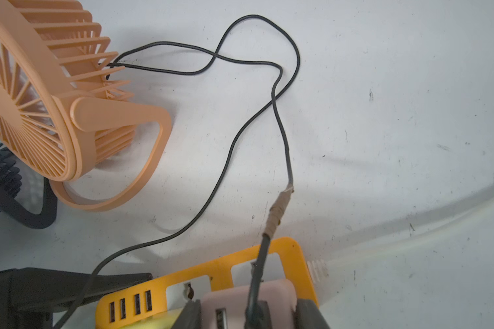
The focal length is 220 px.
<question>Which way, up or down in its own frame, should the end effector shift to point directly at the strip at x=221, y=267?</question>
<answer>down</answer>
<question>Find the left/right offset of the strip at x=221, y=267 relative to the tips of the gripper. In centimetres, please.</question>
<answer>1.2 to the left</answer>
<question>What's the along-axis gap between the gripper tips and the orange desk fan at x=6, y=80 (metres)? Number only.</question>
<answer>0.089</answer>
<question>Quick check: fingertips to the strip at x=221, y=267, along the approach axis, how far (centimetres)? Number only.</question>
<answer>5.2</answer>
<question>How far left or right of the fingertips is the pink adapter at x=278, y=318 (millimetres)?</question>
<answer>13 to the right</answer>
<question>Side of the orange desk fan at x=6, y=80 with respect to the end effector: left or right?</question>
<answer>left</answer>
